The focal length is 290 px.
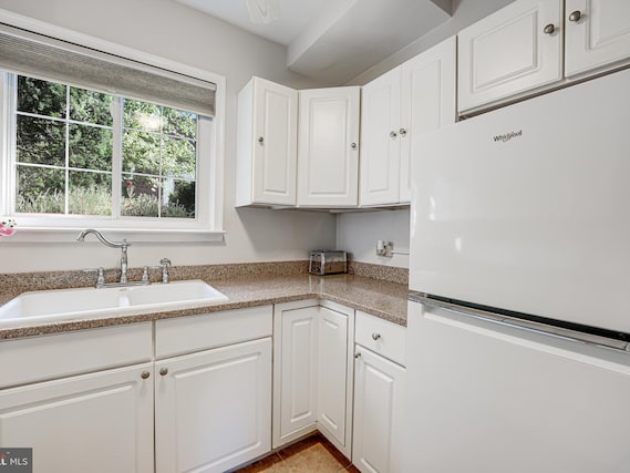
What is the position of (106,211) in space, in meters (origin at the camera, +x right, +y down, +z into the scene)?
(-1.19, -0.15, 1.65)

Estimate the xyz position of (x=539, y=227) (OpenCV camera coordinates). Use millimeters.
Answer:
(554, -22, 732)

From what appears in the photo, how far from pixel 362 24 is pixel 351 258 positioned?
59.7 inches

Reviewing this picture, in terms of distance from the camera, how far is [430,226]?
0.99 metres

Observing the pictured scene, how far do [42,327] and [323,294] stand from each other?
43.7 inches

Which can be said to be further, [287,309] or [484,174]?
[287,309]

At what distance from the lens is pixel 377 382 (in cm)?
126

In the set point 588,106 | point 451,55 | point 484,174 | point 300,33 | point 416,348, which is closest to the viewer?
point 588,106

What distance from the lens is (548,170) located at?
72 centimetres

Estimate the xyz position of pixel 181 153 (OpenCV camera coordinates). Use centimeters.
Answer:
(-87, -54, 188)

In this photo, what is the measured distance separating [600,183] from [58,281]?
208cm

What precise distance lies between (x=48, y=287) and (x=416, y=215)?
173cm

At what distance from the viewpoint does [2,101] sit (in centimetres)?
137

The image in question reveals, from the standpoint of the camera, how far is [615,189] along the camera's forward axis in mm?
631

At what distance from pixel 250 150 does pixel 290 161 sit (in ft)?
0.84

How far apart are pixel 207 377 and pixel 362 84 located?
2.19 meters

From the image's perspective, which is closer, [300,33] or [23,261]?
[23,261]

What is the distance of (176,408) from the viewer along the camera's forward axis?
47.4 inches

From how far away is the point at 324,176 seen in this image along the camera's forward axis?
1.85m

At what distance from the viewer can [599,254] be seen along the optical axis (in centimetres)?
65

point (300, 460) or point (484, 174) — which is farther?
point (300, 460)

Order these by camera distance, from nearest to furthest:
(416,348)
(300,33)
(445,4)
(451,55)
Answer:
(416,348) < (451,55) < (445,4) < (300,33)

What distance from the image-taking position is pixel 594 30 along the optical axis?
925 mm
